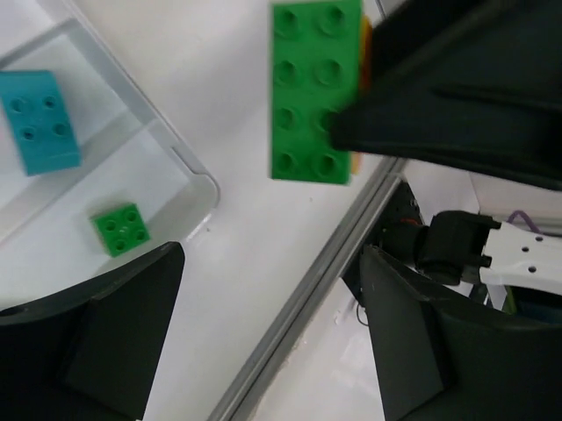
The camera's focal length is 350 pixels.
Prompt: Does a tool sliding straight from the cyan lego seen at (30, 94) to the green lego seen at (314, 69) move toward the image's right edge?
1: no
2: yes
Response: 2: yes

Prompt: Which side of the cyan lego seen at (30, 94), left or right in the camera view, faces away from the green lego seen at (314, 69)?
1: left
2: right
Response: 1: left

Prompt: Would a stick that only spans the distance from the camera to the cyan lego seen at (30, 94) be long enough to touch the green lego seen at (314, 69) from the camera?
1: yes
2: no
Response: 1: yes

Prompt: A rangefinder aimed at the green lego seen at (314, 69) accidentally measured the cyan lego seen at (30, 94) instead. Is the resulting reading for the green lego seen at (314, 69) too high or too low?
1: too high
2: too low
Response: 1: too high

